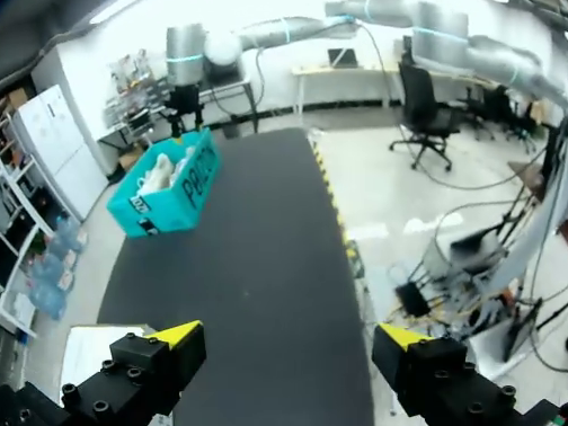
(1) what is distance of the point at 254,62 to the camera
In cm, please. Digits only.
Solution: 269
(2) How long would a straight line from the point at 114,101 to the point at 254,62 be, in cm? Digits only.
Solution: 221
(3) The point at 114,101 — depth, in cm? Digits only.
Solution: 268
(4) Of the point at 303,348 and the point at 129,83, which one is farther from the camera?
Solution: point at 129,83
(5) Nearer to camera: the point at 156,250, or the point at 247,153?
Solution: point at 156,250
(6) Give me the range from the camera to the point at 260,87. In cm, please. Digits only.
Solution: 294
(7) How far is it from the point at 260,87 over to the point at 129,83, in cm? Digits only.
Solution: 203
